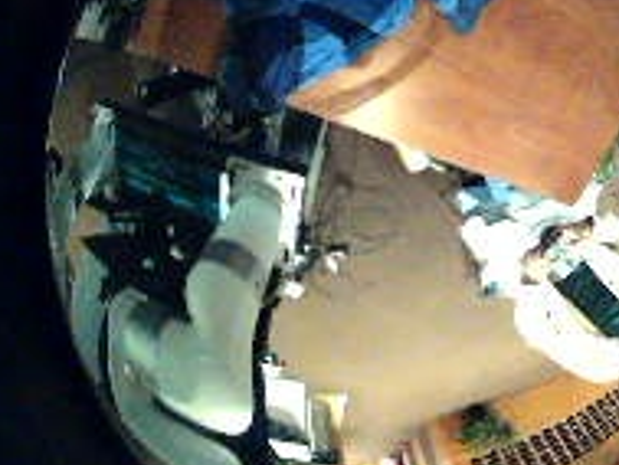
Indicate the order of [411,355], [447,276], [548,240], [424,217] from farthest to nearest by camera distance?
[411,355], [447,276], [424,217], [548,240]

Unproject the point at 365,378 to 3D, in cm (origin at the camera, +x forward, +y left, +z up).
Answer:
(238.7, -35.9, -141.8)

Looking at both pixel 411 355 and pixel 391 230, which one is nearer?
pixel 391 230

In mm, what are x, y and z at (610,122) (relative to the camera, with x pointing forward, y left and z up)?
(150, -439, 170)

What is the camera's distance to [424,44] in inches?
8.35

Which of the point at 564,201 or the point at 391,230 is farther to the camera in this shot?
the point at 391,230

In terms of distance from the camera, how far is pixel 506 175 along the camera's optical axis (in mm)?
269

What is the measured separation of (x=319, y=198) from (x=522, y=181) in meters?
1.01

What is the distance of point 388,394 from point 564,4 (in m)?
3.36

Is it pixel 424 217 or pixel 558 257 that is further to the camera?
pixel 424 217

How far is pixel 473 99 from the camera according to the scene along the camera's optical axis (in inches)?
8.92

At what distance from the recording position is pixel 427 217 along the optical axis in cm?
115.8

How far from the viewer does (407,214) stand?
1173 mm

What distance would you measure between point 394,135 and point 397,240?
1.07 meters

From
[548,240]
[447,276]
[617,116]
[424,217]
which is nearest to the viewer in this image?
[617,116]

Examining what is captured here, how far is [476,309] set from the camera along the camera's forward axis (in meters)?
1.56

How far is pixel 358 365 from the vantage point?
2.21 meters

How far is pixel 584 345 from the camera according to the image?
393 millimetres

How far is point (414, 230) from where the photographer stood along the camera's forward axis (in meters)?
1.22

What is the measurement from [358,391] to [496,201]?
2805 millimetres

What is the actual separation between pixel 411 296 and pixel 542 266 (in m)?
1.14

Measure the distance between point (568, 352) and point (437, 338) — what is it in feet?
4.88

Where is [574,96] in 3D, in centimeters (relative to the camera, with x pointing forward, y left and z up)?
(16.2, -33.2, 19.1)
